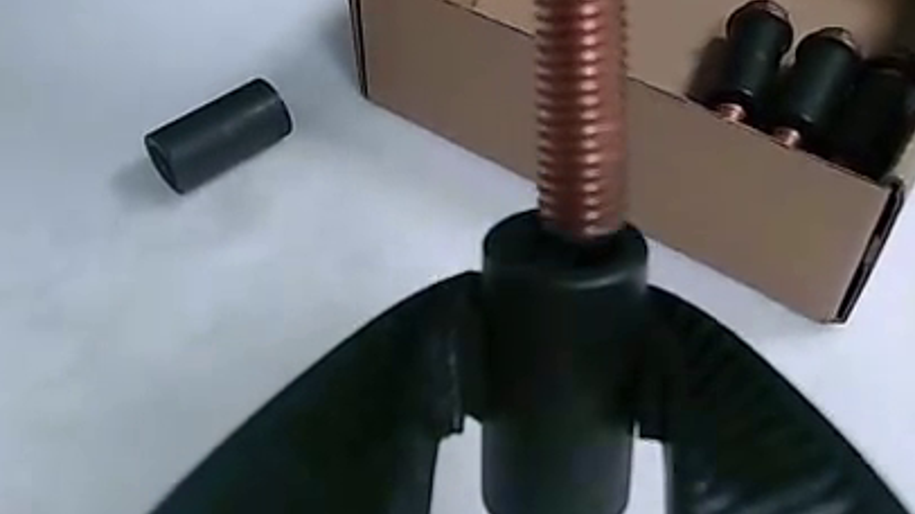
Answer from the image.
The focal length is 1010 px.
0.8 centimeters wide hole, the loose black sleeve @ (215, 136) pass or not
no
